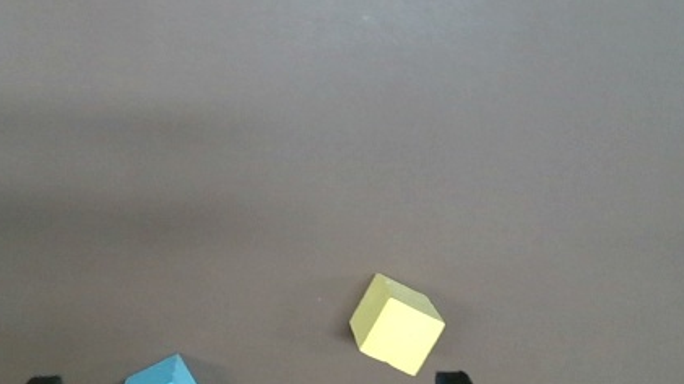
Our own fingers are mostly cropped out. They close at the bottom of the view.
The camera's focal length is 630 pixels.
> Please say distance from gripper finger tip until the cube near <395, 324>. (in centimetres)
42.1
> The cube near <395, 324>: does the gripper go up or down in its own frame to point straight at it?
down
